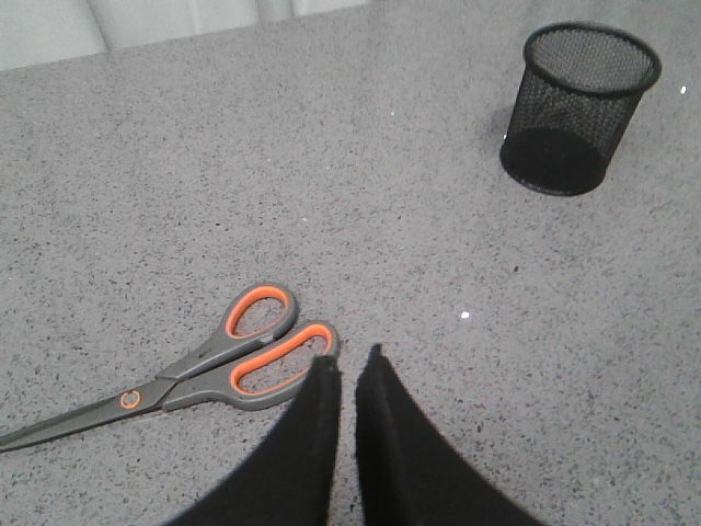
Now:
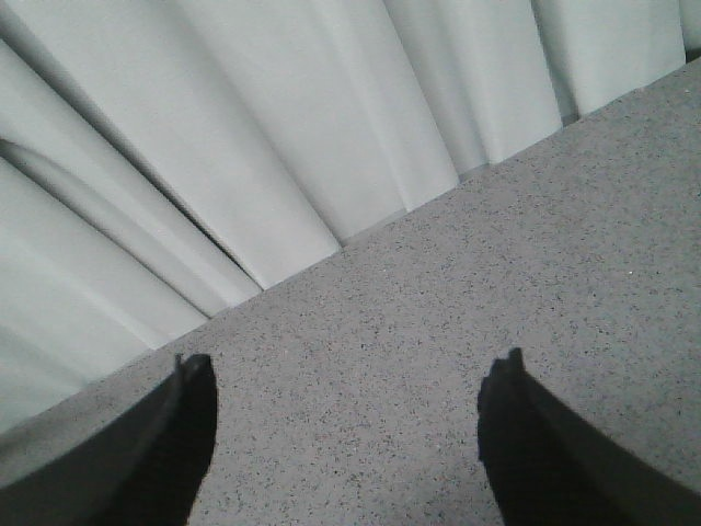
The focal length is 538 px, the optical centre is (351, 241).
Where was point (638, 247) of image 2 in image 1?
[406, 97]
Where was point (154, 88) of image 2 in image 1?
out of view
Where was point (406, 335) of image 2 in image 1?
[153, 132]
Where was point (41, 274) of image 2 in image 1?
out of view
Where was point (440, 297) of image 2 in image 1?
[203, 106]
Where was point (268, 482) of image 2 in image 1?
out of view
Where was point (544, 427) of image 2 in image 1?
on the gripper
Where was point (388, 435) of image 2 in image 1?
[96, 214]
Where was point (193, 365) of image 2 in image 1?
on the gripper
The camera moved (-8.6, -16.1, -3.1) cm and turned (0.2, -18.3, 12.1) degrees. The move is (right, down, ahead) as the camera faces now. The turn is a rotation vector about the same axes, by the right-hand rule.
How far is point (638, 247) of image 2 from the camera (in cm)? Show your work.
In image 1: (406, 97)
Lens distortion: small
With the camera's turn undone = (406, 97) rotated by (-0.2, 18.3, -12.1) degrees = (555, 60)
Parallax in y = 60 − 247 = -187 px
Pixels from centre = 60 − 241 = -181 px
Depth = (focal length × move down − pixels from centre × move ahead) ÷ parallax = (538 × (-16.1) − (-181) × (-3.1)) ÷ (-187) = (-8661.8 − 561.1) ÷ (-187) = -9222.9 ÷ (-187) = 49.3 cm
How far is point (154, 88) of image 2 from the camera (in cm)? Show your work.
In image 1: out of view, so can't triangulate
Depth by eye ≈ 43.4 cm
